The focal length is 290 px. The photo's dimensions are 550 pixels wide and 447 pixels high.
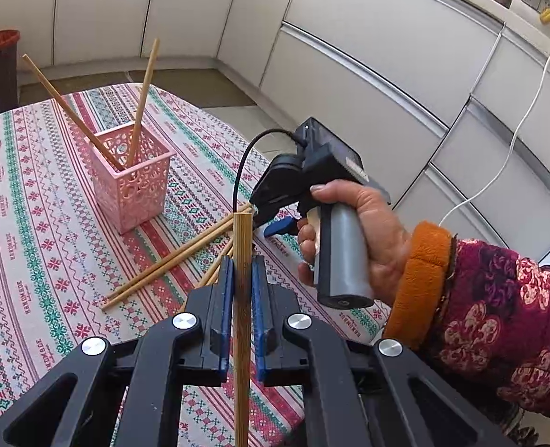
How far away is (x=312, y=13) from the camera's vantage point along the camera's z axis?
0.805m

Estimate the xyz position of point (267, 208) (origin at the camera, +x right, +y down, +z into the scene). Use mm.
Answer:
(-9, -16, 324)

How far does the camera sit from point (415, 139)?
714 millimetres

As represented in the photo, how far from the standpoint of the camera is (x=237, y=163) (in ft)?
1.547

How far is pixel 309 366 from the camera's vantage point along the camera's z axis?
0.224 feet

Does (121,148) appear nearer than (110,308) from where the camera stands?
No

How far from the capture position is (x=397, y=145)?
30.10 inches

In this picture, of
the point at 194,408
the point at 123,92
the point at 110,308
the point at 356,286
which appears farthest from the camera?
the point at 123,92

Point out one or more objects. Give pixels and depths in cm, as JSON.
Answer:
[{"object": "patterned tablecloth", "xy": [7, 225], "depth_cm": 24.4}, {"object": "bamboo chopstick", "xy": [243, 352], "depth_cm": 11.7}, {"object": "pink lattice holder", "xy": [132, 179], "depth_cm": 26.3}]

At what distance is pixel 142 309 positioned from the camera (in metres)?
0.267

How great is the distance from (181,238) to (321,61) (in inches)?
31.67

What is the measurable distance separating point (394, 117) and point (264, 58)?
0.609m

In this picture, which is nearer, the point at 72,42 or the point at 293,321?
the point at 293,321

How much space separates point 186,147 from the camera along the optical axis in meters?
0.454

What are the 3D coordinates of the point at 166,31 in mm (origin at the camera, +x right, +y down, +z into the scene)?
(-456, -828, 1008)

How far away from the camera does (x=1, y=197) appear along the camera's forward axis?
259mm

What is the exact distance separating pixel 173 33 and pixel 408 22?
0.975m

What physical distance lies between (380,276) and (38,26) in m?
1.272
